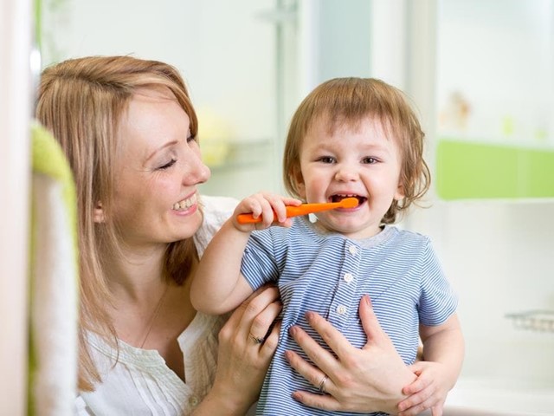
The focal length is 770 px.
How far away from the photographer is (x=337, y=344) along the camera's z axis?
1040 millimetres

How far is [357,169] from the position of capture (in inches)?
43.6

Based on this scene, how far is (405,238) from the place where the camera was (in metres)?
1.18

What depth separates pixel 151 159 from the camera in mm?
1135

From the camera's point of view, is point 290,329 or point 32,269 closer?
point 32,269

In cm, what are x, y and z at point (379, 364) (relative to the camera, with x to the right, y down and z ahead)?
(14, 21, 103)

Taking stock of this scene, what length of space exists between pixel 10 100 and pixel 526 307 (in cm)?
189

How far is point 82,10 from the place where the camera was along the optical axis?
2.64 meters

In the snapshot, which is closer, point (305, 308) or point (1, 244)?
point (1, 244)

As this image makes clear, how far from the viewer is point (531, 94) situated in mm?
2221

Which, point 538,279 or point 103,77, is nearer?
point 103,77

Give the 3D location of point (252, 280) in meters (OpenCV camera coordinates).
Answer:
(-0.04, 0.11, 1.14)

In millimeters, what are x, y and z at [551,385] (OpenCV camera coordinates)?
(765, 493, 2150)

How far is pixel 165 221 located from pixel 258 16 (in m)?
1.66

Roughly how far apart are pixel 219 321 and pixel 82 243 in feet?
0.85

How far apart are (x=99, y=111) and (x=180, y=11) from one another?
5.99 ft

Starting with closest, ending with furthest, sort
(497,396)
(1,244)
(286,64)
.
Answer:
(1,244), (497,396), (286,64)

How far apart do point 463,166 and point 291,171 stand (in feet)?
3.78

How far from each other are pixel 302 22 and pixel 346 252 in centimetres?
147

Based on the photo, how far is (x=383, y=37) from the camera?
7.55ft

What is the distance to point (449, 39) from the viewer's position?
2295 millimetres

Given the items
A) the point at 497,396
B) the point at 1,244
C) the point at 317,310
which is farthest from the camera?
the point at 497,396

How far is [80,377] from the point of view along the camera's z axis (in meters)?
1.14
